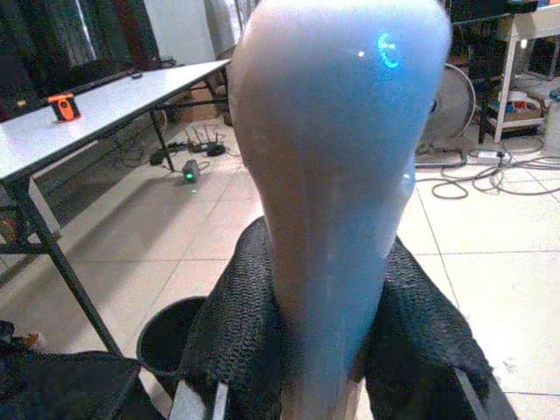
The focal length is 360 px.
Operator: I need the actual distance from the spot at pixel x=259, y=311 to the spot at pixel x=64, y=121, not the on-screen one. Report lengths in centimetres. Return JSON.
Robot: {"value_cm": 139}
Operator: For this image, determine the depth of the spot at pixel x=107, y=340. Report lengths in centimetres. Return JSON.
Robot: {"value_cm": 106}
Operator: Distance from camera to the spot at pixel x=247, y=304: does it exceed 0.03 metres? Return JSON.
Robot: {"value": true}
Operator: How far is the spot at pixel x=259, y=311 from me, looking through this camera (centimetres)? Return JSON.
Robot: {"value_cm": 6}
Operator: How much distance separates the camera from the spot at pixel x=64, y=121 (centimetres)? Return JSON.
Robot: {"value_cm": 120}
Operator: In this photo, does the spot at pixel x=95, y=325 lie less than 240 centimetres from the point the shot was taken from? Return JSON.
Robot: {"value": true}
